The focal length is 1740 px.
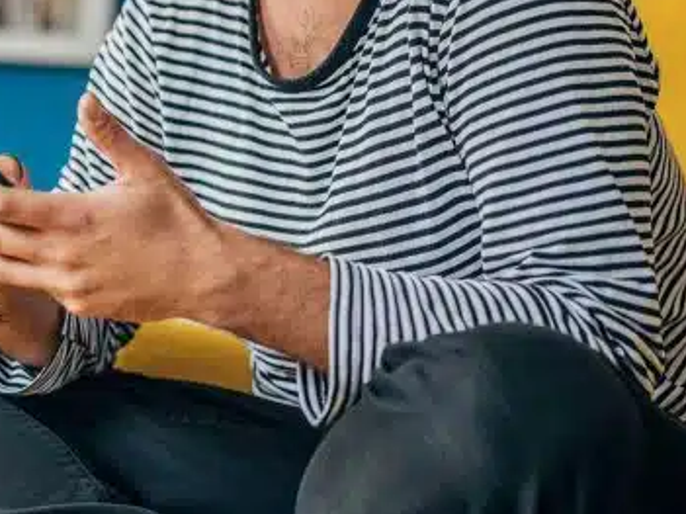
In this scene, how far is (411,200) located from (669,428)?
317 mm

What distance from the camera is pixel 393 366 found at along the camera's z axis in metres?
1.18

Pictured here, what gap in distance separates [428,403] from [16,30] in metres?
3.89

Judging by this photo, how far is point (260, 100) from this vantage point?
1563 millimetres

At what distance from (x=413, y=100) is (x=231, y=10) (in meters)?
0.29

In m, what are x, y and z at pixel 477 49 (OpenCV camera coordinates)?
(0.10, -0.16, 1.35)

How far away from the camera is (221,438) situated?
56.3 inches

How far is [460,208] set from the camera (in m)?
1.40

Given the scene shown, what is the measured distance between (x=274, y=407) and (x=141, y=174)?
0.35m

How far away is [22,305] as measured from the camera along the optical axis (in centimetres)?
144

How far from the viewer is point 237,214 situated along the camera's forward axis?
5.14ft

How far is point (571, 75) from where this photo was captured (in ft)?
4.27

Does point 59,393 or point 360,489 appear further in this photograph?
point 59,393

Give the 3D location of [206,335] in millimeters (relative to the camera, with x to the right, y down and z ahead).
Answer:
(-139, 80, 1774)

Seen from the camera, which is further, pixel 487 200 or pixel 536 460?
pixel 487 200

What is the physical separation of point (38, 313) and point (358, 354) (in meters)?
0.36

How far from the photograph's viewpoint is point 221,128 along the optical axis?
1593 mm

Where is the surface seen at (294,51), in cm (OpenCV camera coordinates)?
(-4, -19, 157)

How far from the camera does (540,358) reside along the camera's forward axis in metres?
1.10

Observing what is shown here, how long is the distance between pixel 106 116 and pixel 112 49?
61 cm

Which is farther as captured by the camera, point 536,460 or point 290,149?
point 290,149
